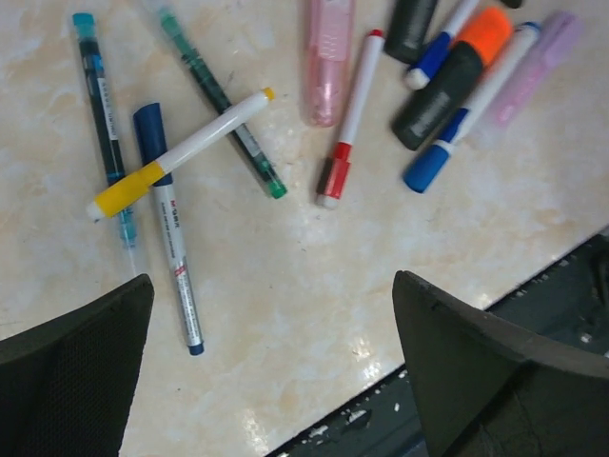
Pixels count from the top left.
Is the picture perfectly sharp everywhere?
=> No, it looks somewhat soft and blurry, especially towards the edges.
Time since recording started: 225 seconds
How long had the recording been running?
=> It had been running for 225 seconds.
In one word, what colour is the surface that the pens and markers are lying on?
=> Beige
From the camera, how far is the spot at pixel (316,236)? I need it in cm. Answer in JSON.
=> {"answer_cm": 26.4}
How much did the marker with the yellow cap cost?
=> I can't tell its price from the photo.
